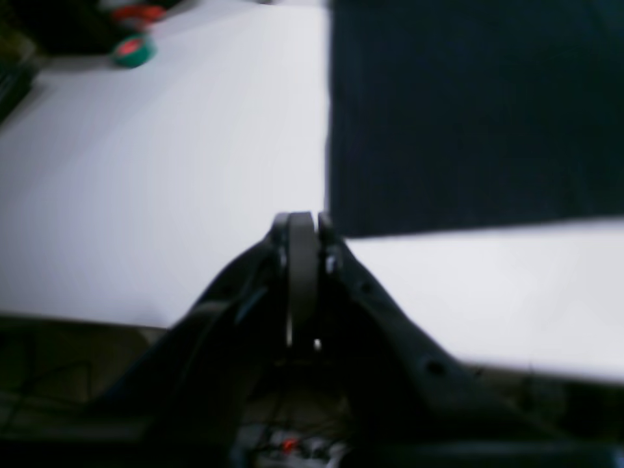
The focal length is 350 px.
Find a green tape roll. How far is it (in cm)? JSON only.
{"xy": [133, 51], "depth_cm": 47.2}
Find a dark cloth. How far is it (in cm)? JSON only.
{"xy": [520, 104], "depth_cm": 30.3}
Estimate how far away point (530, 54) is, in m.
0.326
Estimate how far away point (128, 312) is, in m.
0.278
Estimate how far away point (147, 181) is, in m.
0.345
